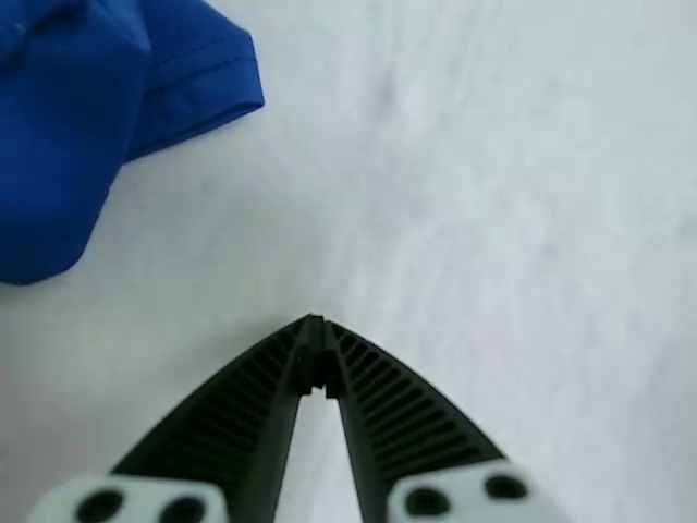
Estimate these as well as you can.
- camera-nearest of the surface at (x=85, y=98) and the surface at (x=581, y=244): the surface at (x=85, y=98)
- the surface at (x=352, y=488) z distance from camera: 5.3 inches
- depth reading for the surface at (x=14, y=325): 5.5 inches
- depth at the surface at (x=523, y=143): 5.1 inches
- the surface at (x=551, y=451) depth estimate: 5.3 inches
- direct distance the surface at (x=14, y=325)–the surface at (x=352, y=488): 4.2 inches
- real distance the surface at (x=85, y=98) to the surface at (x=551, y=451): 5.6 inches
